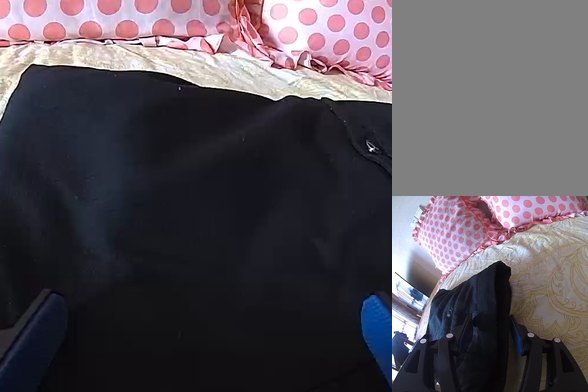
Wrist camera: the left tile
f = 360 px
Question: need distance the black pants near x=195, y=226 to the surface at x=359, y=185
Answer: roughly 10.6 cm

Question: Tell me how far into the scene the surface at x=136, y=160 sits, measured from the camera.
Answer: Approximately 16.0 cm.

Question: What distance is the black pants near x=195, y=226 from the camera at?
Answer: The depth is 14.9 cm.

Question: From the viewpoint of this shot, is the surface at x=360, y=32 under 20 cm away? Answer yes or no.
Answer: no

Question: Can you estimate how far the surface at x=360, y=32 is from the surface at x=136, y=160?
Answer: Somewhere around 47.0 cm.

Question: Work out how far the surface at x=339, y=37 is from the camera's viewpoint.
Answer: Maybe 46.6 cm.

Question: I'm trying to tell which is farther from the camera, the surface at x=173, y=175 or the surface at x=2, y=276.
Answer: Farther: the surface at x=173, y=175

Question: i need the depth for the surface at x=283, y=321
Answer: I'd estimate 13.0 cm.

